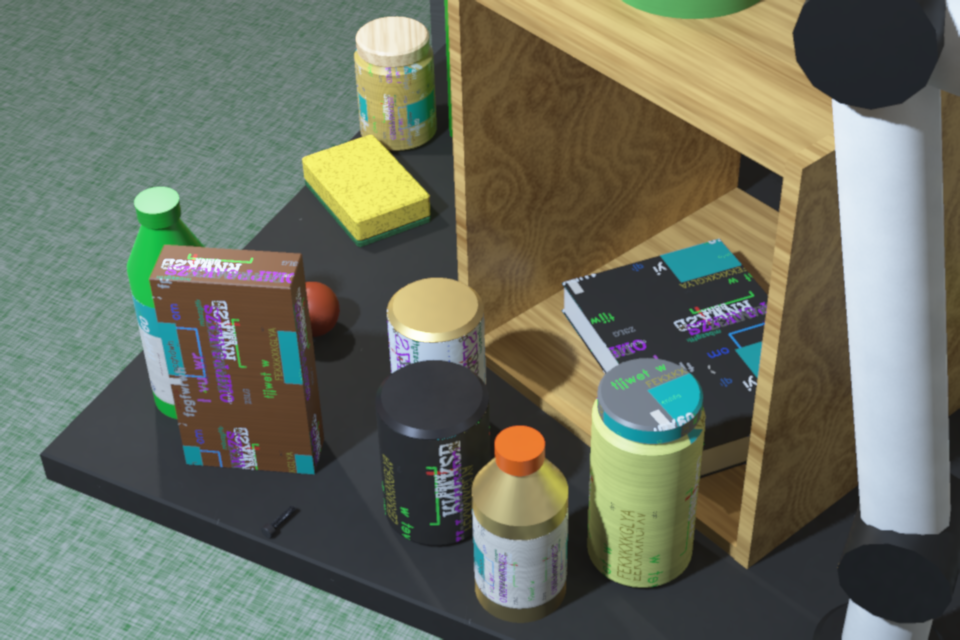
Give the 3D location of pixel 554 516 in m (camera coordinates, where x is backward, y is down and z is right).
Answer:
(-0.974, 0.120, 0.046)

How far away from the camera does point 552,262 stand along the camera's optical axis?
1235 millimetres

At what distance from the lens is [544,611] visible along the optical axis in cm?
102.8

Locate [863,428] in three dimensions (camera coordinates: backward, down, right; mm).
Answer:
(-837, 57, 202)

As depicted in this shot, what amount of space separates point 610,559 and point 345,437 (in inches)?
9.13

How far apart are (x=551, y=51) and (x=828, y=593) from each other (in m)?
0.413

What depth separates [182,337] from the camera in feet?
3.475

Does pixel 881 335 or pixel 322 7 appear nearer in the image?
pixel 881 335

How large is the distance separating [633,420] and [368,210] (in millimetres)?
434

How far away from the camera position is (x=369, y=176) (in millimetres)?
1354

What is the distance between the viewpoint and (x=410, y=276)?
1.297m

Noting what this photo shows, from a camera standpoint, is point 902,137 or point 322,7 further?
point 322,7

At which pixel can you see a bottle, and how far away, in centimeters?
(520, 529), 97.0 centimeters

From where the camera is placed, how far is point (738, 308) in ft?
3.930

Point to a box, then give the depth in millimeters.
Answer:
(239,357), 1065 millimeters

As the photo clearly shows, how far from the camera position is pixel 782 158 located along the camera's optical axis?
2.801 feet

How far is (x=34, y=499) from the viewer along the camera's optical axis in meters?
2.230

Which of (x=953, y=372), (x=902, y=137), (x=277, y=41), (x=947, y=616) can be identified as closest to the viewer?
(x=902, y=137)

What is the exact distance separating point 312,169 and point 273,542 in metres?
0.396
